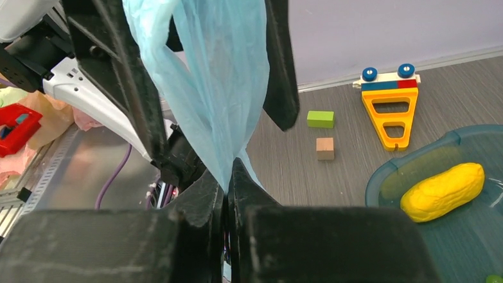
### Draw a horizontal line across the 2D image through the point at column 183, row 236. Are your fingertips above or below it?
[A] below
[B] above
[B]

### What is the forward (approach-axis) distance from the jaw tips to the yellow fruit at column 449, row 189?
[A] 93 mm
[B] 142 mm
[A]

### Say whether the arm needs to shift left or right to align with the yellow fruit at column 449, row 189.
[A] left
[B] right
[B]

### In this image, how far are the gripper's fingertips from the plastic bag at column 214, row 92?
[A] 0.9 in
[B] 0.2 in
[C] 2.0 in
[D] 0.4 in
[C]

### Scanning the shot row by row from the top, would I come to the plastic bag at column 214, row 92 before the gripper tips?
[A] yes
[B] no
[A]

